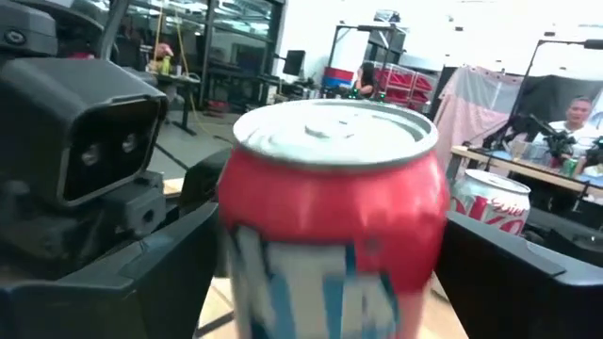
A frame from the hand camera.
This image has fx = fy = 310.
pre-approach end effector alignment for the can ... left: 0.4 cm, then up: 2.3 cm
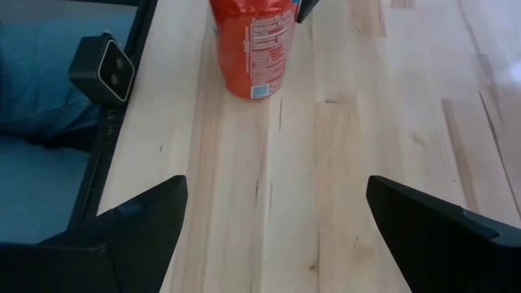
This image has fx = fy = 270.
pre-approach end effector alignment for the can at (x=253, y=49) ... left: 1.5 cm, then up: 5.3 cm
